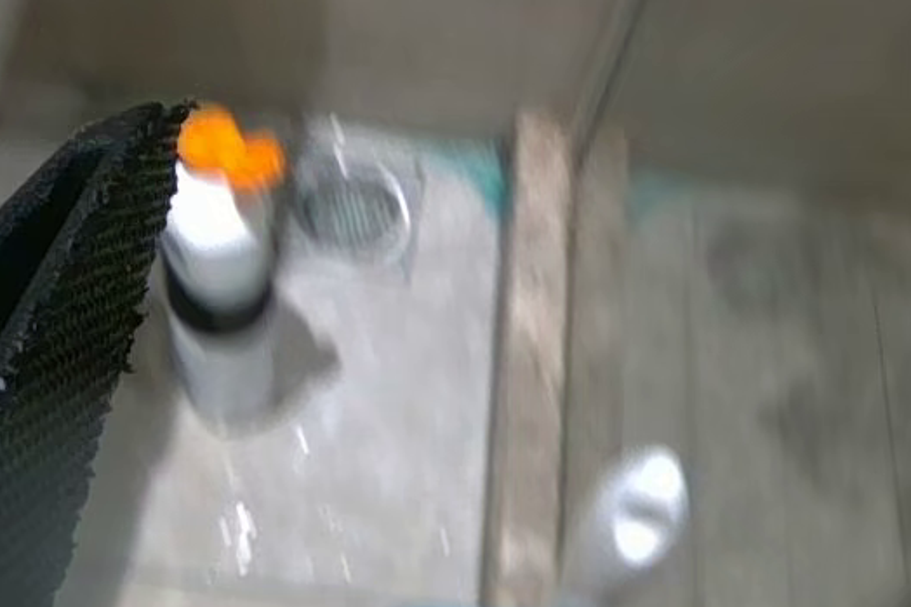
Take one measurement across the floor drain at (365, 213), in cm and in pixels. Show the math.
Actual size ~ 8.7 cm
Edge pixels: (294, 213), (407, 213)
Apparent size = 407 - 294 = 113 px
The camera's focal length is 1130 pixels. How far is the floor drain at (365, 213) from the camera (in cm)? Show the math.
Distance = focal length * actual size / apparent size = 1130 * 8.7 / 113 = 87.0 cm
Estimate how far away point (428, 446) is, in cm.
77.3
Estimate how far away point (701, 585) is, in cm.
71.7
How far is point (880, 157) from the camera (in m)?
0.78
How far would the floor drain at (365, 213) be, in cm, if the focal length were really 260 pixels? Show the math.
Distance = focal length * actual size / apparent size = 260 * 8.7 / 113 = 20.0 cm
